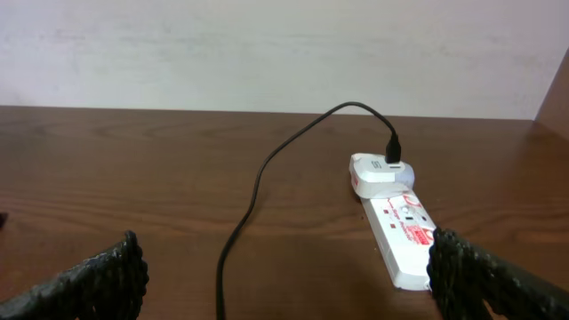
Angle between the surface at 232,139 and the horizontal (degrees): 0
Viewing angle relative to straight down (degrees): 58
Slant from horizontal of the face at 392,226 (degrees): 4
